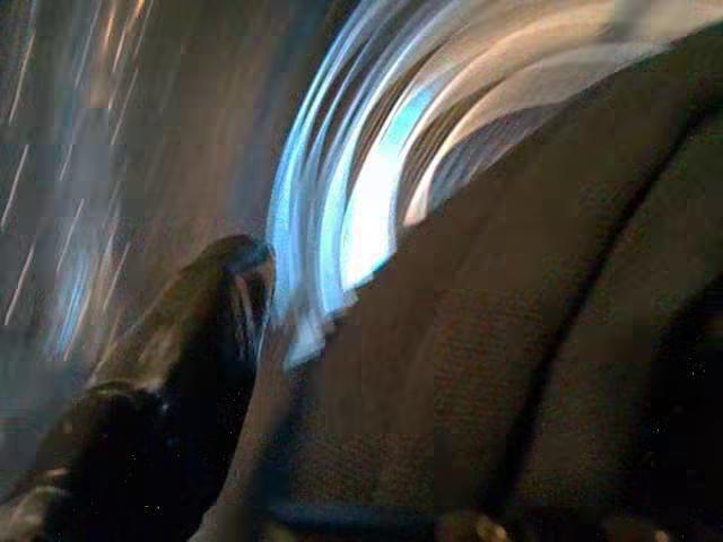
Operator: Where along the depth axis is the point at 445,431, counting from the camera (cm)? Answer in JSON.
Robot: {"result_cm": 6.2}
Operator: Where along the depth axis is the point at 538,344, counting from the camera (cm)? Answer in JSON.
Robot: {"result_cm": 6.3}
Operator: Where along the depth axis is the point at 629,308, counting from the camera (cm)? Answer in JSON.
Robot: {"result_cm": 6.5}
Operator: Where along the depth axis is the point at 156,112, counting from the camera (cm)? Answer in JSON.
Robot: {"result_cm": 31.1}
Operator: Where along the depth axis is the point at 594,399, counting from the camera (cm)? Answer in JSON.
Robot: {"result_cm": 6.2}
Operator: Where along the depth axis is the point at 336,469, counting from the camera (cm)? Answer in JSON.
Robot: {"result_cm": 6.9}
